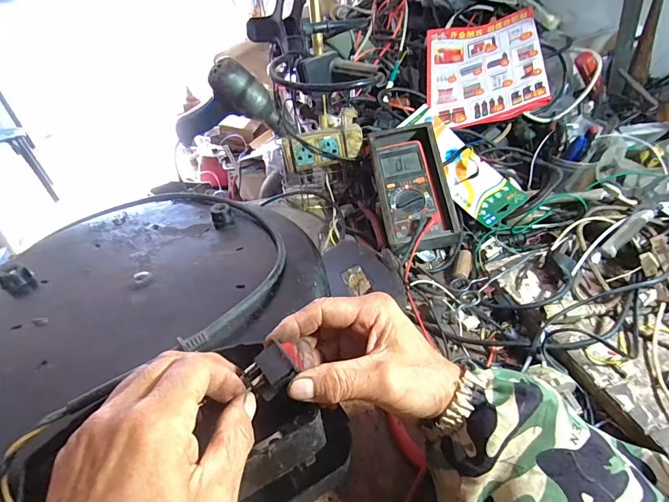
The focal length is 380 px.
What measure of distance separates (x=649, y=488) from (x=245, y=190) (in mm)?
2108

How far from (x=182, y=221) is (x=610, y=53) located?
0.83 metres

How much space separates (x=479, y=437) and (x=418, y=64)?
2.717 feet

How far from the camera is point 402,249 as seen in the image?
555mm

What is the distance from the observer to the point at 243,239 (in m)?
0.43

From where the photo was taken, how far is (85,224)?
1.512 feet

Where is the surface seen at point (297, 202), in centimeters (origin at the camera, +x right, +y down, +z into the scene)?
(-6.8, -9.1, 72.4)

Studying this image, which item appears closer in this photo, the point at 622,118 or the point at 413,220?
the point at 413,220

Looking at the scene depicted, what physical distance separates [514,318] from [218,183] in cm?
219.6

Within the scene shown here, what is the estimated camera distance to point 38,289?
39.1 centimetres

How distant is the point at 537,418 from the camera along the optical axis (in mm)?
249

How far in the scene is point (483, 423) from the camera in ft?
0.81

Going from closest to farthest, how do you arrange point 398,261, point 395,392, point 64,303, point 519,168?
point 395,392
point 64,303
point 398,261
point 519,168

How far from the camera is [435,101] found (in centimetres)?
74.1

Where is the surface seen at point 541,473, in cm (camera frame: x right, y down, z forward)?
(13.7, 14.7, 24.0)

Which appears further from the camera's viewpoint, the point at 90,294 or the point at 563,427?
the point at 90,294

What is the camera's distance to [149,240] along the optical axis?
43.3cm

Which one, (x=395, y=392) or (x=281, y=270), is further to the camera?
(x=281, y=270)

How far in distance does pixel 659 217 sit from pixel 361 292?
43.8 cm

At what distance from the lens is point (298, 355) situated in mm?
261

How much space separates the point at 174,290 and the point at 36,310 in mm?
120

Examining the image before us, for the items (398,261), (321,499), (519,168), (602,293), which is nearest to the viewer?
(321,499)

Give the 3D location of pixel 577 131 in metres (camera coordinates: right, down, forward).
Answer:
(0.434, -0.212, 0.643)
